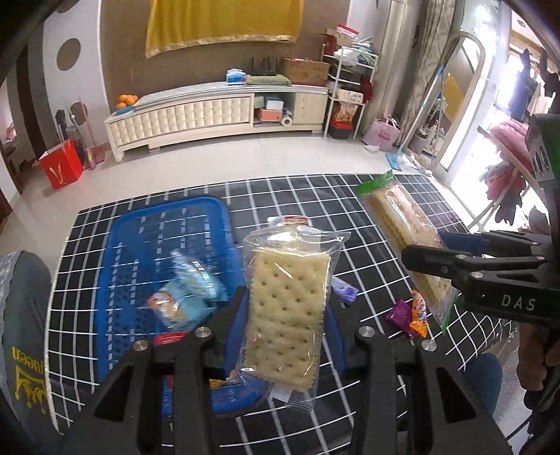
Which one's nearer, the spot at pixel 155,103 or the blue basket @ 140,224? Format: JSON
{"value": "blue basket @ 140,224"}

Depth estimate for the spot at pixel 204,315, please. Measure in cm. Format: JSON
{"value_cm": 27.7}

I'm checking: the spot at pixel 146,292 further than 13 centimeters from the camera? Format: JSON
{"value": true}

